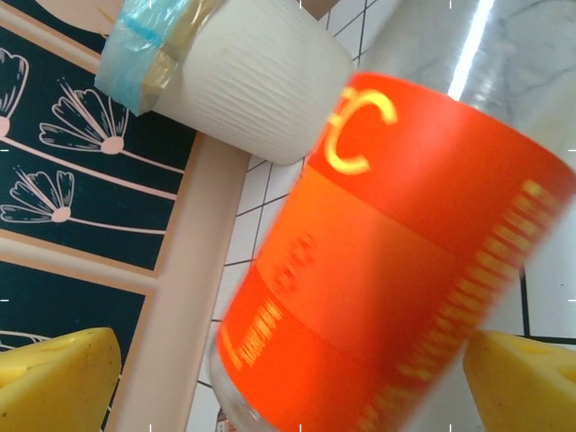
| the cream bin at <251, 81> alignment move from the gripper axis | 5.0 cm to the left, 2.5 cm up |
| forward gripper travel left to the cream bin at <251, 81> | 43.2 cm |
